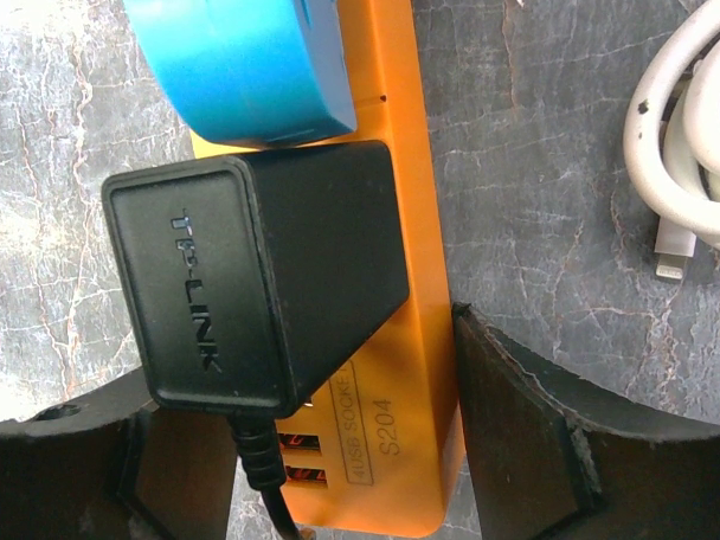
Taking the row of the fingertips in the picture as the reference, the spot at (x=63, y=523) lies below it.
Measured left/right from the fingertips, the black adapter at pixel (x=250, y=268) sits 0.5 inches left.
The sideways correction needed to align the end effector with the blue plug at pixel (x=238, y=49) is 0.4 inches left.
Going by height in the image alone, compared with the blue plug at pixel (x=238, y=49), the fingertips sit lower.
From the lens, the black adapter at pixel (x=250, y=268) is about 2.5 inches away.
